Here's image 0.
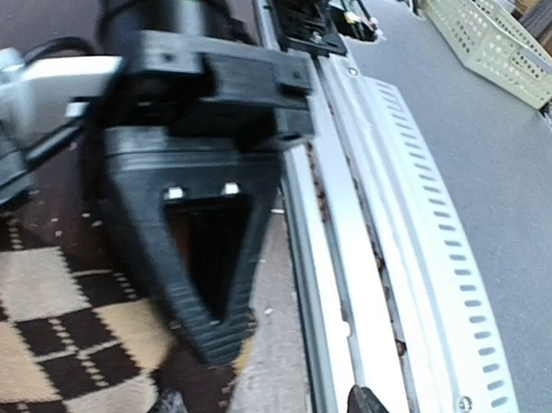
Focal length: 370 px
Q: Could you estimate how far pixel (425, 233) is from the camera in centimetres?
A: 22.8
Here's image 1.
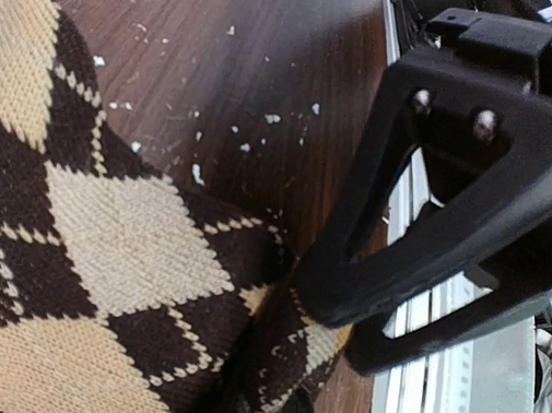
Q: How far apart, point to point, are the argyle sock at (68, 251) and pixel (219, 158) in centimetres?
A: 6.0
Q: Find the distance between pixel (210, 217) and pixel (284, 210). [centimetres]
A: 4.3
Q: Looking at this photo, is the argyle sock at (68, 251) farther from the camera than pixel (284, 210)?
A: no
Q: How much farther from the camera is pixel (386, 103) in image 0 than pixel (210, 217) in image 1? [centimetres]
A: 21.2
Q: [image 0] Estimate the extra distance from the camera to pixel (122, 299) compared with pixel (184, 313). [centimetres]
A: 2.3
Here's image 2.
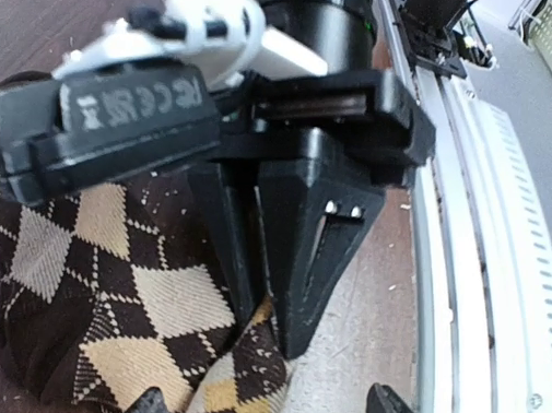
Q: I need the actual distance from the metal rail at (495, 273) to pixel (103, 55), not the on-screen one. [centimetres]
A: 24.3
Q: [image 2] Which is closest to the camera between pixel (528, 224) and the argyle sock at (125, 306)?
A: argyle sock at (125, 306)
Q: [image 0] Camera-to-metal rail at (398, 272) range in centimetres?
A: 20.4
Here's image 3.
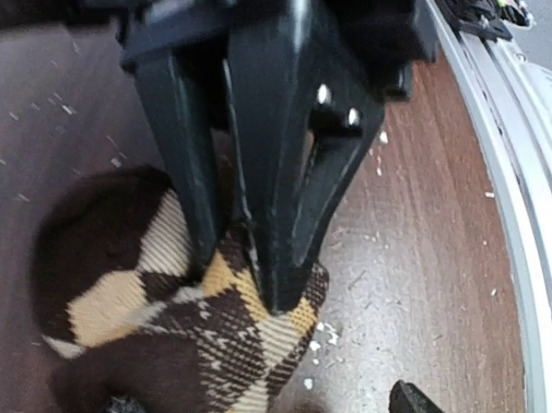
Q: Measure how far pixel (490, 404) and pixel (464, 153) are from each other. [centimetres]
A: 13.7
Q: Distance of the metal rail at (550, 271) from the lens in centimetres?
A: 16.0
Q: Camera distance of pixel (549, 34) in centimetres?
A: 31.9
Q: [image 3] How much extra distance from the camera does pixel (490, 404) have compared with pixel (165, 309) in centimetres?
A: 2.2
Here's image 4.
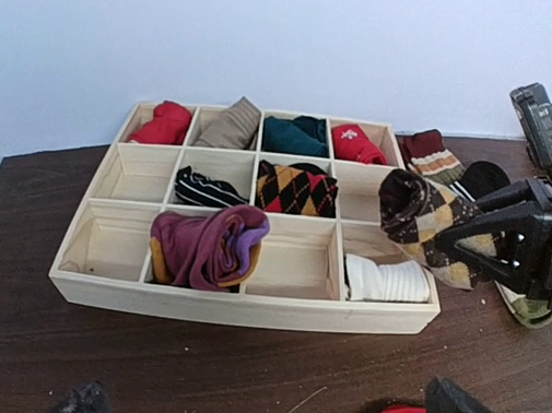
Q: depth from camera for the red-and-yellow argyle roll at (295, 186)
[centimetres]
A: 36.3
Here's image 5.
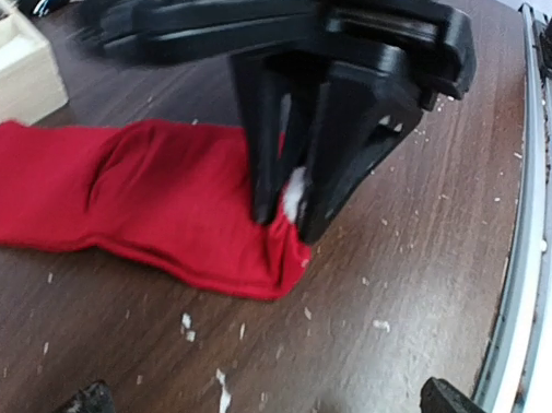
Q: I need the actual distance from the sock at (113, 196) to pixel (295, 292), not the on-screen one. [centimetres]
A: 9.8
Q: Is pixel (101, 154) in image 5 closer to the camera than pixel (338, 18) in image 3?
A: no
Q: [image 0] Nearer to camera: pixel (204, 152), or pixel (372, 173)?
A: pixel (204, 152)
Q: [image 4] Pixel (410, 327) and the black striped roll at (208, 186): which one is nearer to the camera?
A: pixel (410, 327)
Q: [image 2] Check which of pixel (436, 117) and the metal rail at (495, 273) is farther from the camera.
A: pixel (436, 117)
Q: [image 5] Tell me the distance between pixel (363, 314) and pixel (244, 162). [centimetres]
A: 9.2
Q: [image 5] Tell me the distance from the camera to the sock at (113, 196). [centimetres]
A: 16.7
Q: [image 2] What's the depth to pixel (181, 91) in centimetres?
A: 7.4
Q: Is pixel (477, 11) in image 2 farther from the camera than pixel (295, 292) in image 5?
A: yes
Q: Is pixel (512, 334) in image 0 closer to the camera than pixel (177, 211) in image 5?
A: no
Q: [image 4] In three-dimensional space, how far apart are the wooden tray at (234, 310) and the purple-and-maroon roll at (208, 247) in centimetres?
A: 6.2
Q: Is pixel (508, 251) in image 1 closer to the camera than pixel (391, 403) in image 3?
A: no
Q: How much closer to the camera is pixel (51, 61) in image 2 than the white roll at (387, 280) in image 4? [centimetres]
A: 7.3
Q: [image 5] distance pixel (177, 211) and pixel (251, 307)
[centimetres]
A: 5.5
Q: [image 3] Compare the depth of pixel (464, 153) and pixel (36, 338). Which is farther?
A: pixel (464, 153)
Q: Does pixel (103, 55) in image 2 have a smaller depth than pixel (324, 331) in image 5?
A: yes
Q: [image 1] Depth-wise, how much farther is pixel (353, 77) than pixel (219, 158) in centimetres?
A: 8.5
